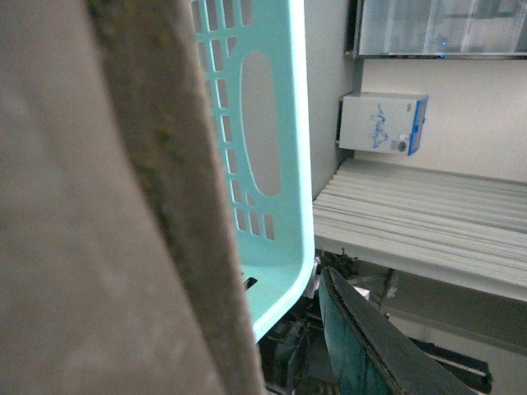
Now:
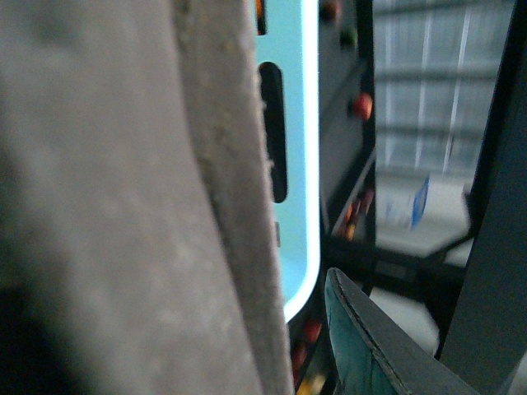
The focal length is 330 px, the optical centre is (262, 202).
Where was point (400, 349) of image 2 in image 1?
on the gripper
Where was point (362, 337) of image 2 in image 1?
on the gripper
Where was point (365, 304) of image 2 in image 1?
on the gripper
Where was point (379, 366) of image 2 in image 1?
on the gripper
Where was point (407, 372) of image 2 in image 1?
on the gripper
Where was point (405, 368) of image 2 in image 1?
on the gripper
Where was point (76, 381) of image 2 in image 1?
out of view
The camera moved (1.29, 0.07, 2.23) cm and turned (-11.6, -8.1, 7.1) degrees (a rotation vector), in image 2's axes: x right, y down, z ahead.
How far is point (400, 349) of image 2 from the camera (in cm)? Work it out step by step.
Match in image 1: it moves with the camera, so can't triangulate
Depth by eye ≈ 6.8 cm
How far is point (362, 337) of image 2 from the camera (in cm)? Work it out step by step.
Match in image 1: it moves with the camera, so can't triangulate
Depth by eye ≈ 7.2 cm
